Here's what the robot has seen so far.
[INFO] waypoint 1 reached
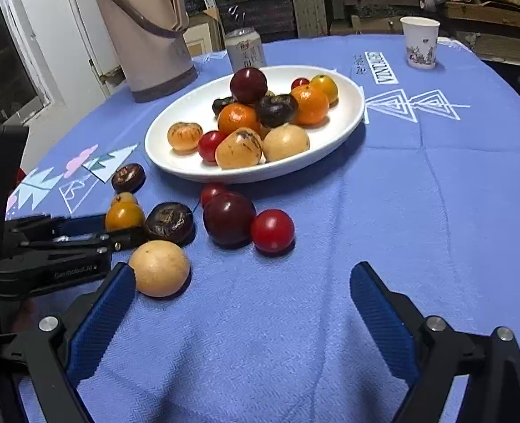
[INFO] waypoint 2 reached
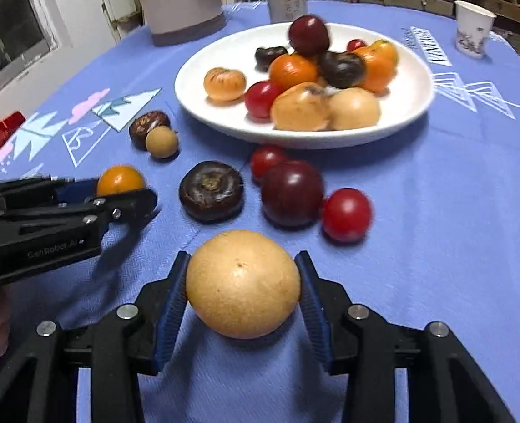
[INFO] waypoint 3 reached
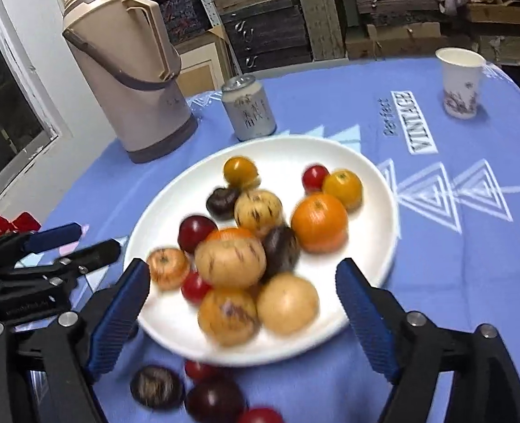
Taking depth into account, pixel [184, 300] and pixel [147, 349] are 6 cm apart.
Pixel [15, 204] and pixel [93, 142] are 57 cm apart.
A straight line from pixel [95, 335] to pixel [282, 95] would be 51 cm long.
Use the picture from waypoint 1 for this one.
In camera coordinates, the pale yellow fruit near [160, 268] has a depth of 18 cm.
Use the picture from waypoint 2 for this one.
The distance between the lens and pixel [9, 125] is 61 cm.
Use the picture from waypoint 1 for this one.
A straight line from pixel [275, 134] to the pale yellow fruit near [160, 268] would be 15 cm long.
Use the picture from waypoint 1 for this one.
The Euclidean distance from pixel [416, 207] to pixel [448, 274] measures 6 cm.
